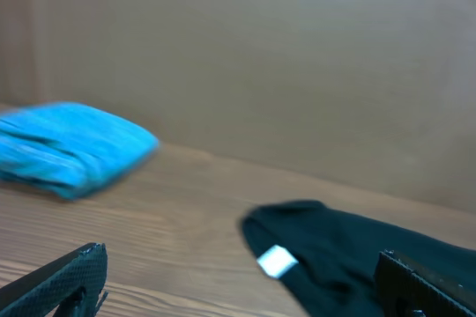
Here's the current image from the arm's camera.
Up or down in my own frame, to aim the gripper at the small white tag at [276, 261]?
down

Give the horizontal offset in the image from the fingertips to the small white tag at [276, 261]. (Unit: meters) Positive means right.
0.043

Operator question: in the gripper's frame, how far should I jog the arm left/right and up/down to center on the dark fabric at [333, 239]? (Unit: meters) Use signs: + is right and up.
0.134, -0.222

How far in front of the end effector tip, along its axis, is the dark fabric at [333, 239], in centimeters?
25.9

